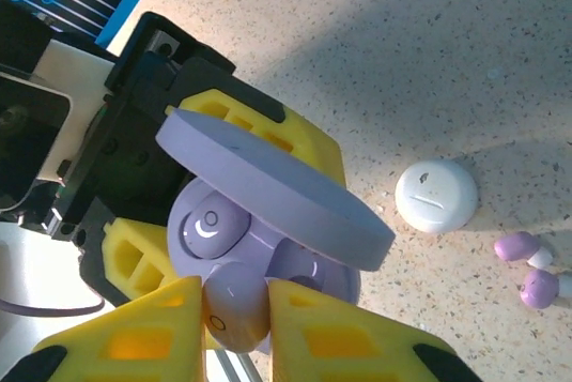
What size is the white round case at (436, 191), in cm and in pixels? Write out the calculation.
True span ≈ 4.7 cm
Endpoints: (436, 159), (436, 233)
Span in pixels = 233 − 159 = 74 px
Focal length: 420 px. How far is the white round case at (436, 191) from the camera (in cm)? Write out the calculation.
Distance = focal length × true span / span in pixels = 420 × 4.7 / 74 = 26.7 cm
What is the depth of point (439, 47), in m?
0.310
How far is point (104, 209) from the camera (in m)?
0.143
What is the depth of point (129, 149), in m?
0.156
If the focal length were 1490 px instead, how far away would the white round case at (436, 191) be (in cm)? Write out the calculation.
Distance = focal length × true span / span in pixels = 1490 × 4.7 / 74 = 94.6 cm
